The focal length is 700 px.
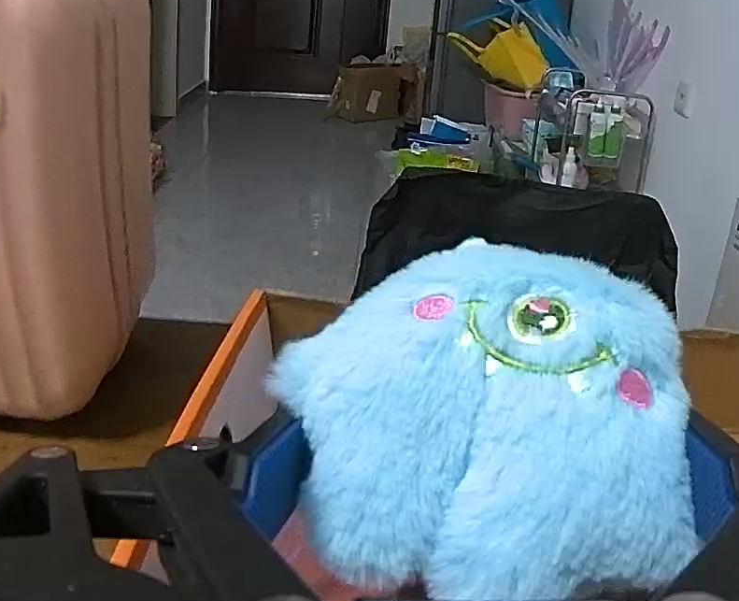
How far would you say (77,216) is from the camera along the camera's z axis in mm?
304

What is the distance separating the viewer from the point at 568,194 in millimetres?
1086

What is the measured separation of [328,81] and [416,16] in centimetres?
72.2

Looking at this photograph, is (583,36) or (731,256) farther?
(583,36)

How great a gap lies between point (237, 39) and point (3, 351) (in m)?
4.42

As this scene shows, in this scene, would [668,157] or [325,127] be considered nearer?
[668,157]

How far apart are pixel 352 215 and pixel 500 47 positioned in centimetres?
85.4

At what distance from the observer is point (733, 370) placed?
34.6cm

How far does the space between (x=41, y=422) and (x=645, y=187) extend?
1796 millimetres

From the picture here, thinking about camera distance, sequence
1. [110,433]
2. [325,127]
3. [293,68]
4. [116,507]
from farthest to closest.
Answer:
[293,68]
[325,127]
[110,433]
[116,507]

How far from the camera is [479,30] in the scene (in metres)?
2.52

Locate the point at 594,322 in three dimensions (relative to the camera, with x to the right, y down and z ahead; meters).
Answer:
(0.044, 0.005, 0.131)

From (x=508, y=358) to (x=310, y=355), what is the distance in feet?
0.13

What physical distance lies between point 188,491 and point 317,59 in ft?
15.16

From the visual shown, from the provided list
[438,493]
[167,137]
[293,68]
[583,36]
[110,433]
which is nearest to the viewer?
[438,493]

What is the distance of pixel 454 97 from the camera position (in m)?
2.80

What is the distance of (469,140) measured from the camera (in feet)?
8.79

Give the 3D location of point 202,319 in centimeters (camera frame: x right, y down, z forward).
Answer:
(-48.6, 5.8, 198.7)

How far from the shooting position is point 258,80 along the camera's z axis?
4.47m

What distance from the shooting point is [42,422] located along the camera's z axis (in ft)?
1.17

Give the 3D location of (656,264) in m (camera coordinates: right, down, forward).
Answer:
(0.452, -0.054, 1.042)

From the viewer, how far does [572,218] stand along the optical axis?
1.07 meters

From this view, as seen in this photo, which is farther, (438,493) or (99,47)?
(99,47)
